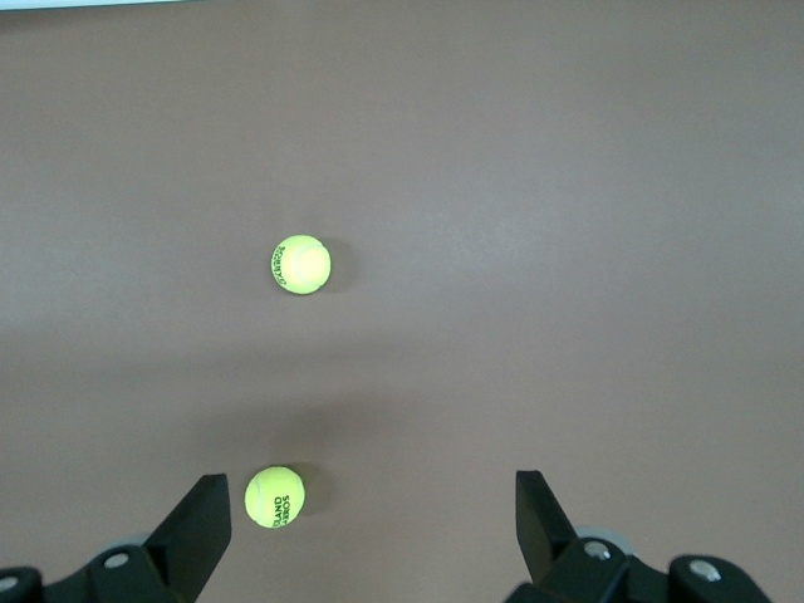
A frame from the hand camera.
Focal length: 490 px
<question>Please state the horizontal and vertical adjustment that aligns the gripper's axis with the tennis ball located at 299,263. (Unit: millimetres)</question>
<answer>101 mm left, 61 mm up</answer>
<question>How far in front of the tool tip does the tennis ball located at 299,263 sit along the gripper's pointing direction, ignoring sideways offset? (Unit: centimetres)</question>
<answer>approx. 37.8 cm</answer>
